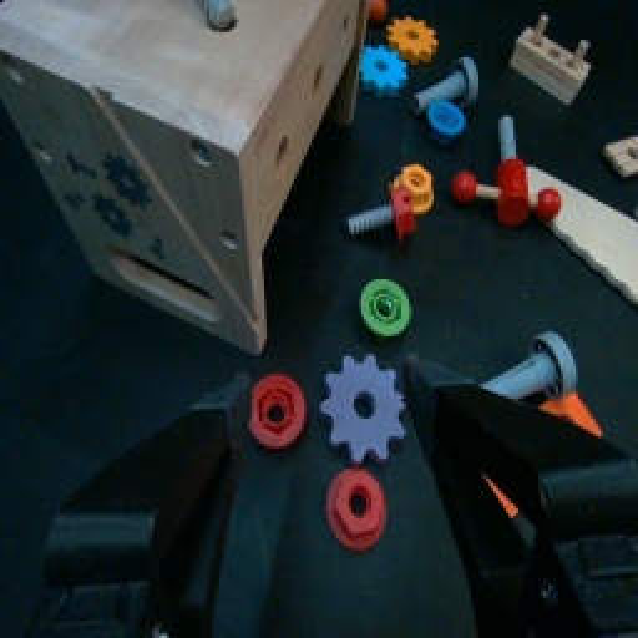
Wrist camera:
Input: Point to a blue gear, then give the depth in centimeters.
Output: (x=367, y=409), 23 cm
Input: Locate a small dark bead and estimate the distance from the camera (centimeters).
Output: I can't answer that: there isn't a small dark bead in the photo.
